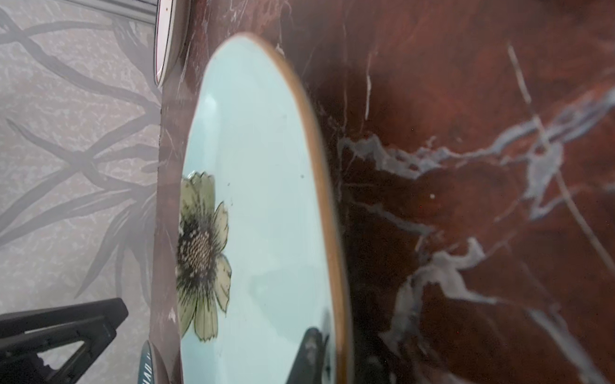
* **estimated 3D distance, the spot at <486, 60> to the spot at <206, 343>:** 20.6cm
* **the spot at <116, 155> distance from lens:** 63.5cm
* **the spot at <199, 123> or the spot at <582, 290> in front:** The spot at <582, 290>
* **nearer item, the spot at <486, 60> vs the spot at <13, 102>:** The spot at <486, 60>
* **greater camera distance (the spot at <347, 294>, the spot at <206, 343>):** The spot at <206, 343>
